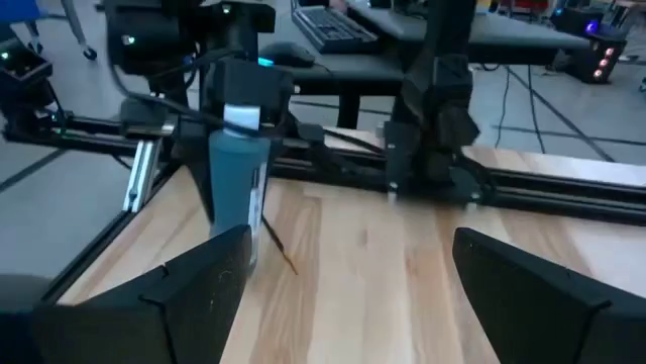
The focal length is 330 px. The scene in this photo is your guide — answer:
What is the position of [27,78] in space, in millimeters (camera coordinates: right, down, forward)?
(-418, -149, 459)

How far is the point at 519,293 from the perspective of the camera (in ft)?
0.250

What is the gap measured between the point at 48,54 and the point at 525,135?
461.3cm

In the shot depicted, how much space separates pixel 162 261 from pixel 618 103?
4.674 m

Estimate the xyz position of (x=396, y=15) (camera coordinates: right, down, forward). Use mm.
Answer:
(187, -429, 833)

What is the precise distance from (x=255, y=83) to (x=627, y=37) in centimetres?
541.9

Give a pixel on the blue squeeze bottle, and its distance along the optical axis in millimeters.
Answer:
[240, 175], 256 millimeters

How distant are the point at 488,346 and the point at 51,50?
14.965 feet

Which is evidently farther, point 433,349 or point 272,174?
point 272,174

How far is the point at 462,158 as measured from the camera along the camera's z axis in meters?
0.447

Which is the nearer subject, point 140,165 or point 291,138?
point 291,138

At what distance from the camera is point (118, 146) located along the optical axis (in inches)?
19.49

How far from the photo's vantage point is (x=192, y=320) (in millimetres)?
68

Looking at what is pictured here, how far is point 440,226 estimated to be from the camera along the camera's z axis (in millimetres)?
413

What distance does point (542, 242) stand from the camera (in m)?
0.402

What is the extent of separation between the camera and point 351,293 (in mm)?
324

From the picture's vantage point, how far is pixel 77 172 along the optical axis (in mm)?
1761

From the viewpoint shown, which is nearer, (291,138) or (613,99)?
(291,138)
